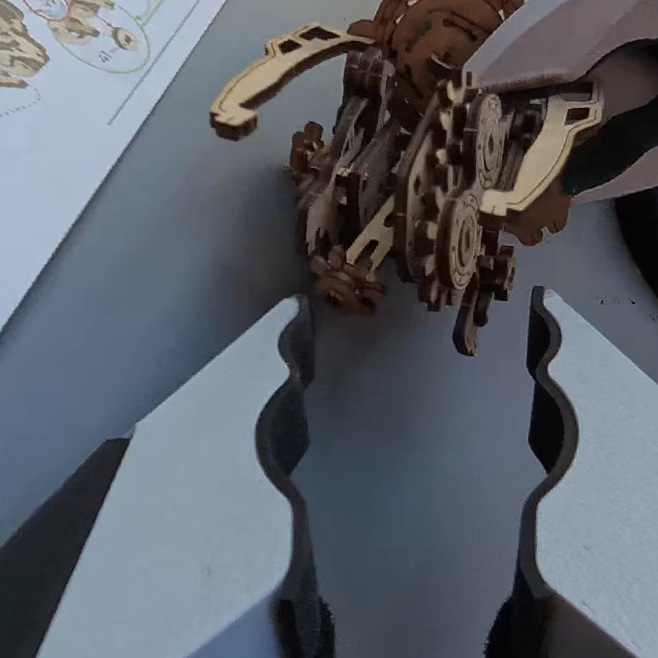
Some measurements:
Estimate the distance from the camera to point (561, 530). I need it in centimetres. Roughly is fine. Leave out the unit.
Answer: 7
Estimate the distance from the camera to point (551, 249). I need it in centimetres. Roughly is fine. Leave out the unit.
Answer: 24
Estimate the distance from the camera to point (200, 244). I need it in centimetres. Roughly is fine. Leave out the unit.
Answer: 16
Estimate the distance from the camera to point (453, 443). I need it in centimetres. Roughly is fine. Leave out the unit.
Answer: 18
Estimate the distance from the camera to point (509, 487). I need it in centimetres. Roughly is fine. Leave out the unit.
Answer: 18
Estimate the distance from the camera to point (652, 614). I need it in centimetres. Roughly is fine. Leave out the unit.
Answer: 6
Tell me the distance between point (551, 249) and point (453, 443). I need it in centimetres. Roughly is fine. Leave out the unit.
Answer: 10
